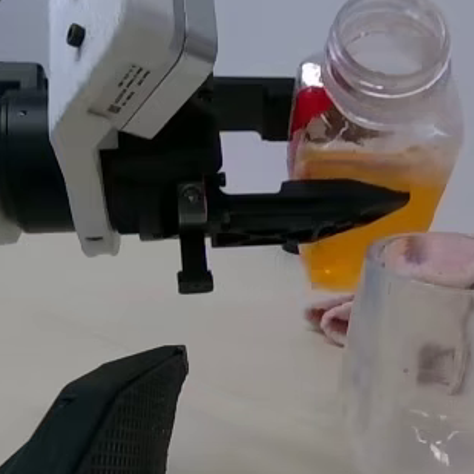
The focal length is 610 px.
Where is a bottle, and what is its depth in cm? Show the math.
Position in the image: (375, 111)
Edges: (290, 139), (460, 139)
Size in the image = 460 - 290 = 170 px
True size ≈ 6.3 cm
Distance = focal length × true size / size in the image = 610 × 6.3 / 170 = 22.6 cm
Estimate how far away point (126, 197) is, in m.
0.199
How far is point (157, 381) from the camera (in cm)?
8.9
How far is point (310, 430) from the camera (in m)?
0.388
